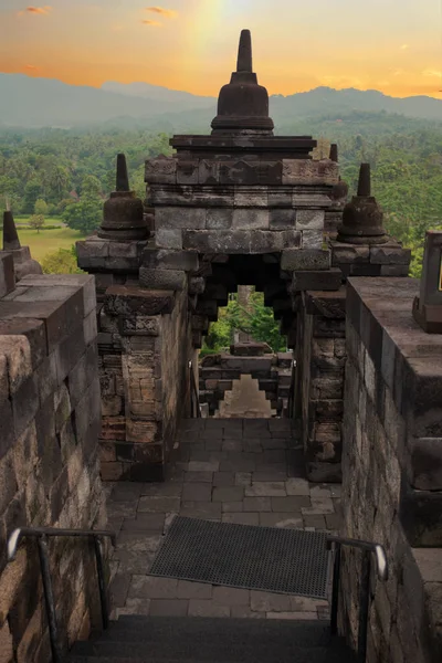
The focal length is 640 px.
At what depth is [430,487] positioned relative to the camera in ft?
10.6

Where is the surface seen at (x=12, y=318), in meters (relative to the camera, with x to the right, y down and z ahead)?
(-1.32, -0.08, 4.04)

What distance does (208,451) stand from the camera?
32.1ft

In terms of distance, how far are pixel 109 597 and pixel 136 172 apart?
248ft

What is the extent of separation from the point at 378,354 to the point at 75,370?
89.3 inches

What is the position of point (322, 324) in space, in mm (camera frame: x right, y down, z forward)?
(1309, -93, 8273)

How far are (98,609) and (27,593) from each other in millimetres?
1921

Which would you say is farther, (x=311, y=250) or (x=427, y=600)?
(x=311, y=250)

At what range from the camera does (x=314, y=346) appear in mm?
8406

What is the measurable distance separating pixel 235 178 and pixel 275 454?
420 centimetres

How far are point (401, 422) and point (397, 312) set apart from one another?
3.18 feet

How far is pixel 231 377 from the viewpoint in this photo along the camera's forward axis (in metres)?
17.6

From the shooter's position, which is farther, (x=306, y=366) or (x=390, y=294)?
(x=306, y=366)

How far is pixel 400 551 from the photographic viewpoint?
3539mm

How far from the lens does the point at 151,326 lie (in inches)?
324

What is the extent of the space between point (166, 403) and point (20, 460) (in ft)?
17.4

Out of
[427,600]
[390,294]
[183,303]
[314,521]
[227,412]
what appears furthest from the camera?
[227,412]

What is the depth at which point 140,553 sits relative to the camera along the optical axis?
729 centimetres

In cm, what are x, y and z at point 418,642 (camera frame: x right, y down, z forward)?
(97, 153, 315)

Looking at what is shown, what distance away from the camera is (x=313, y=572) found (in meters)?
6.91

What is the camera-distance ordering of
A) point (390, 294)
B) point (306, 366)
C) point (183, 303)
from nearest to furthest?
point (390, 294) → point (306, 366) → point (183, 303)

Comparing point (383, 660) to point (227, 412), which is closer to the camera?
point (383, 660)

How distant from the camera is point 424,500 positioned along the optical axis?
3266 millimetres
